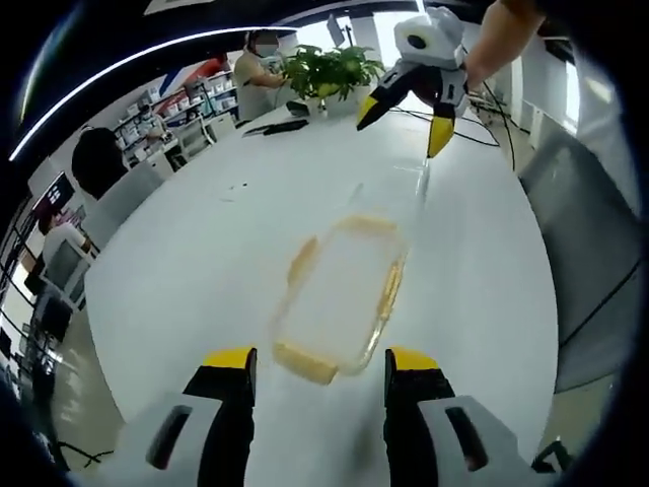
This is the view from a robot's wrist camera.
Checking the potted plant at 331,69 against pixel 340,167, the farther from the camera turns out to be the potted plant at 331,69.
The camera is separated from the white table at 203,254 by 12.5 in.
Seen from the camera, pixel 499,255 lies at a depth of 8.0 in.
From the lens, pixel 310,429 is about 5.4 in away.
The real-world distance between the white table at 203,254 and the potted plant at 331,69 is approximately 28.0 in.
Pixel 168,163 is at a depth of 80.4 in.
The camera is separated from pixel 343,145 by 18.9 in.
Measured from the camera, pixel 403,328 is 7.3 in away.
